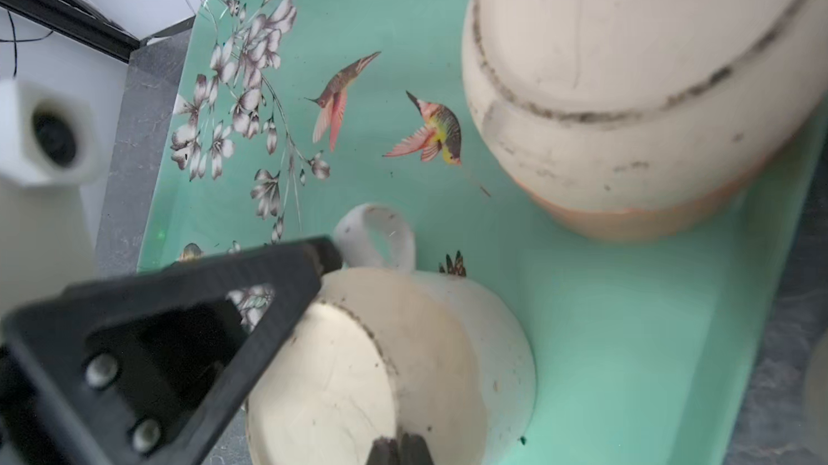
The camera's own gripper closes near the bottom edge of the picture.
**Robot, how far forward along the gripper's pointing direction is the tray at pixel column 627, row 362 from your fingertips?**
5.3 cm.

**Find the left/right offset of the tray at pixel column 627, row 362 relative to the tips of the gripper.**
9.2 cm to the right.

